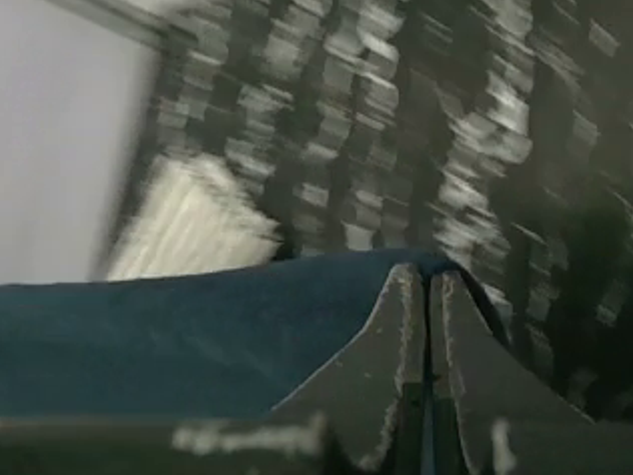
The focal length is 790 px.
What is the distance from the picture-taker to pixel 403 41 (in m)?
0.654

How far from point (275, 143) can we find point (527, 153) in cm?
27.8

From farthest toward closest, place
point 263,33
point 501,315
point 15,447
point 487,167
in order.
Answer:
point 263,33, point 487,167, point 501,315, point 15,447

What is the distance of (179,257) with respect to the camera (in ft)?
2.489

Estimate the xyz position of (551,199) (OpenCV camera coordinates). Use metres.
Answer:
(0.158, -0.025, 0.512)

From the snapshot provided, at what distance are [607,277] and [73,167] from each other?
2.185 feet

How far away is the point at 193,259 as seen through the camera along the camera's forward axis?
0.742 m

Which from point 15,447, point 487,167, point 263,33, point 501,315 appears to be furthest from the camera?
point 263,33

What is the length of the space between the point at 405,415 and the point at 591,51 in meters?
0.492

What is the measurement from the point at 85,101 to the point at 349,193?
43.4 centimetres

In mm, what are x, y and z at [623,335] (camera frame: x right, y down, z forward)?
(185, 60, 455)

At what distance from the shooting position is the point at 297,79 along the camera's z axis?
744mm

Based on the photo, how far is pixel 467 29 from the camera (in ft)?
1.980

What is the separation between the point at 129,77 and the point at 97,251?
21.7cm

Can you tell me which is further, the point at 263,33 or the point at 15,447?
the point at 263,33

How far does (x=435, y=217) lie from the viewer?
1.911ft

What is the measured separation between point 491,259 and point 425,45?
0.658ft

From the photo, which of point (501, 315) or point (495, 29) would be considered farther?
point (495, 29)

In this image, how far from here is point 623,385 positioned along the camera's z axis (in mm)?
448

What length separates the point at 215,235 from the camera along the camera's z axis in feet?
2.385

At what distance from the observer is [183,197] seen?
0.779 metres

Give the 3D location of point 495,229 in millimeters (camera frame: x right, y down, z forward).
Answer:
(126, -6, 540)
